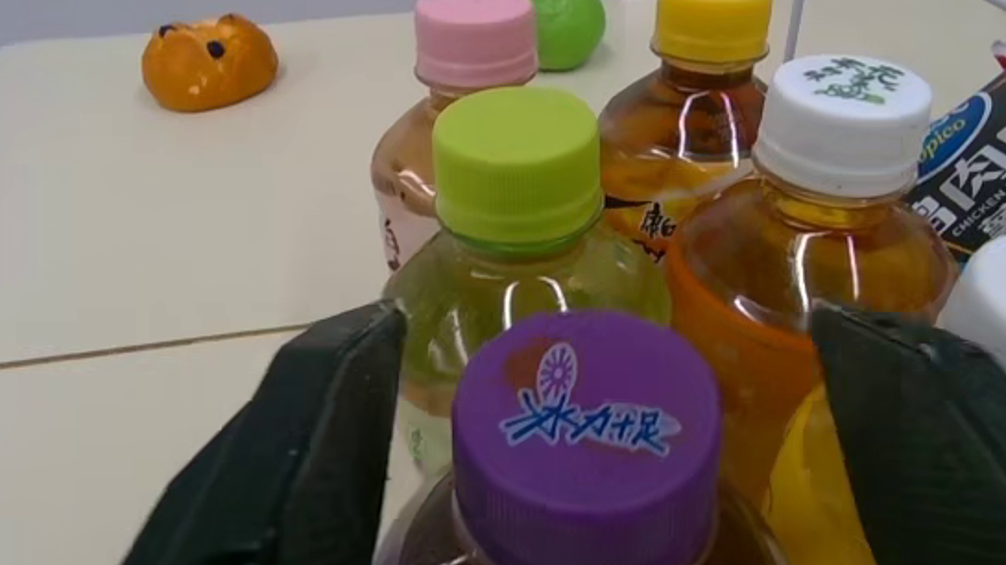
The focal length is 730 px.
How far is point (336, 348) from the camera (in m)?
0.083
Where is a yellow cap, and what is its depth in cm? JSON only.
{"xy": [713, 12], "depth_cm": 17.8}
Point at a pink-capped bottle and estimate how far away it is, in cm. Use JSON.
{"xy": [475, 30], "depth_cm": 16.9}
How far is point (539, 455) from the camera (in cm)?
7.4
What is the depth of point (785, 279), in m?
0.141
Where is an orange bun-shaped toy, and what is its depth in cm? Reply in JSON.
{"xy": [211, 63], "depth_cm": 46.9}
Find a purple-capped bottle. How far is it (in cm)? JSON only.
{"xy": [580, 558], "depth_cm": 7.0}
